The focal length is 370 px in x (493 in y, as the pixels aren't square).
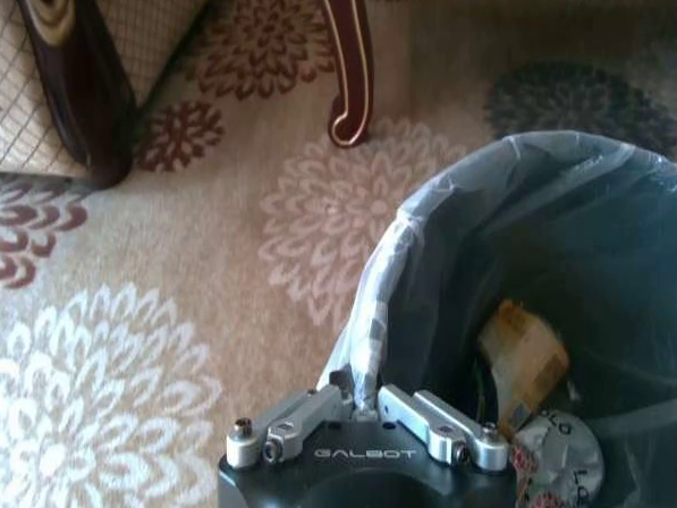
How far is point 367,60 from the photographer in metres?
0.70

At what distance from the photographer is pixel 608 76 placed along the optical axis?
2.856 ft

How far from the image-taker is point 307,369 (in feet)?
1.77

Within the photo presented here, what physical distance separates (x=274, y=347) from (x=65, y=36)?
542 mm

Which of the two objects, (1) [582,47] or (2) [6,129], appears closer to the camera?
(2) [6,129]

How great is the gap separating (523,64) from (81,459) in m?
1.08

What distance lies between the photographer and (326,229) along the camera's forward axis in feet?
2.24

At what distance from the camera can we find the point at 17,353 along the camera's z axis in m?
0.58

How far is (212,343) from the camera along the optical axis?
0.57 metres

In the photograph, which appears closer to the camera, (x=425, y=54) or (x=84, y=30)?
(x=84, y=30)

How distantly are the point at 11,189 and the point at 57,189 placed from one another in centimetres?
10.5

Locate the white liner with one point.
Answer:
(371,335)

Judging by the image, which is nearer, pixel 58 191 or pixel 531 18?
pixel 58 191

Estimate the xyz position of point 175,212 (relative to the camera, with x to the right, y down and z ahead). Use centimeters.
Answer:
(-32.8, -6.2, 73.3)

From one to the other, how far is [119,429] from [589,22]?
128.0 cm

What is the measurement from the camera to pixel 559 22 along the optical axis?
1005 millimetres

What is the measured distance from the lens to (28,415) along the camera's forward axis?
52.3 centimetres

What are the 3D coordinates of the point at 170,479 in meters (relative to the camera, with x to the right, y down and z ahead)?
(-0.216, 0.218, 0.467)
